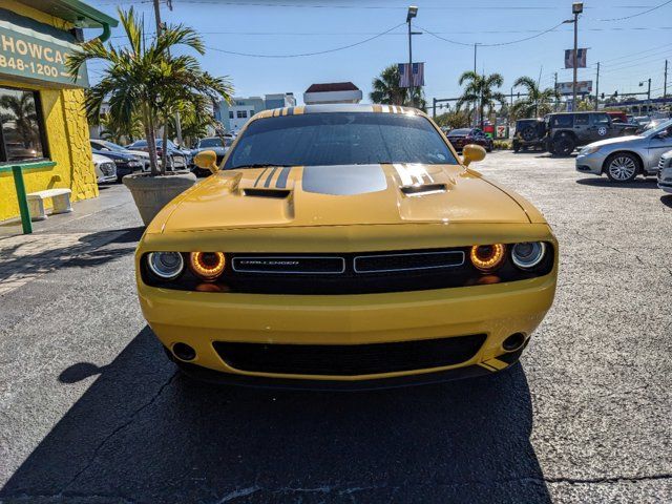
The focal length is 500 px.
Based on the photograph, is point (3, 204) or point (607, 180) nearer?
point (3, 204)

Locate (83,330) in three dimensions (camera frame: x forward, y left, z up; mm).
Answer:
(3615, 1830, -567)

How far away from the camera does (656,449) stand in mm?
2111

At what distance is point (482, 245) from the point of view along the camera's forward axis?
2.05 meters

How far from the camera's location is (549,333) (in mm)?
3320

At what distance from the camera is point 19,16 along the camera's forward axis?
8.90 meters

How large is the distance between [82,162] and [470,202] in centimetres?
1138

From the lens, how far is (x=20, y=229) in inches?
308

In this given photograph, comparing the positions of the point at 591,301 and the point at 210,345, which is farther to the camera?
the point at 591,301

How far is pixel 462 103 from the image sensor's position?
44.4 metres

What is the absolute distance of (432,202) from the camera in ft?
7.63

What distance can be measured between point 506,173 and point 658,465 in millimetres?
13137

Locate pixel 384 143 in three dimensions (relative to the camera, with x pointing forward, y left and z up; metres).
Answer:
(3.41, -0.33, 0.74)

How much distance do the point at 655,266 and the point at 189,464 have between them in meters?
4.56

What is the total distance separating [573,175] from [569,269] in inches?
376

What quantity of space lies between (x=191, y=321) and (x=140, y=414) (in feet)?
2.65

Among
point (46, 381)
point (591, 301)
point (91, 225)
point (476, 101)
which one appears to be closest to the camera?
point (46, 381)

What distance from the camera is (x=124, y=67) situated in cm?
657

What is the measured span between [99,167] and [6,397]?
40.0ft

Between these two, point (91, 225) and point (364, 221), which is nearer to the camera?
point (364, 221)

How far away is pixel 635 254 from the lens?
5148 millimetres

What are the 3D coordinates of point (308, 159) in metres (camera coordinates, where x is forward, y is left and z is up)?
(3.25, 0.18, 0.60)

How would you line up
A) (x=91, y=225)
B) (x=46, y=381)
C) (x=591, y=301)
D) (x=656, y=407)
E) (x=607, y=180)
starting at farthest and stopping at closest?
(x=607, y=180) → (x=91, y=225) → (x=591, y=301) → (x=46, y=381) → (x=656, y=407)
